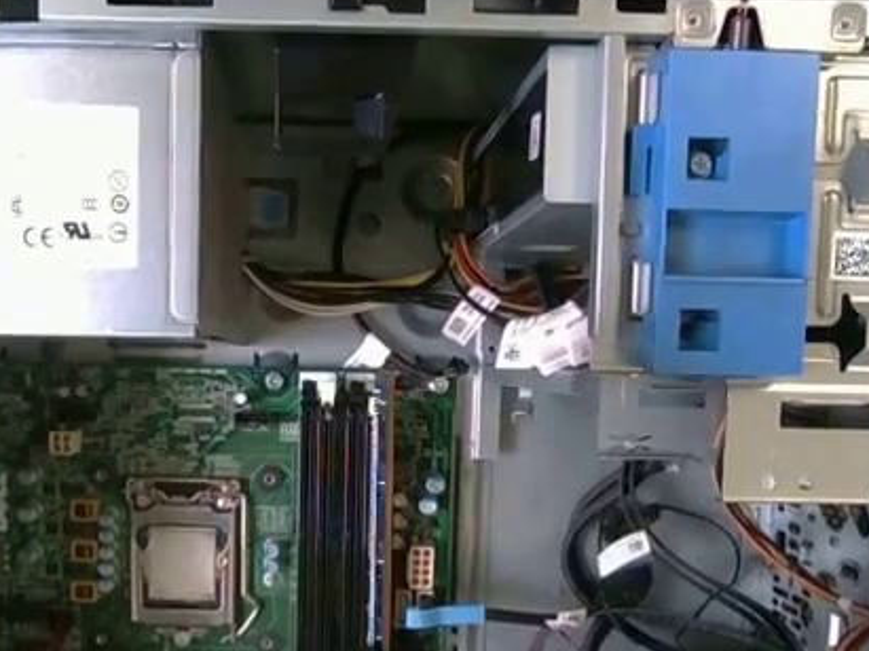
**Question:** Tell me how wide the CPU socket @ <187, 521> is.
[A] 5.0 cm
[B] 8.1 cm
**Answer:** A

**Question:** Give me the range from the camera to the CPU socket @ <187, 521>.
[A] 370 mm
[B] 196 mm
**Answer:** A

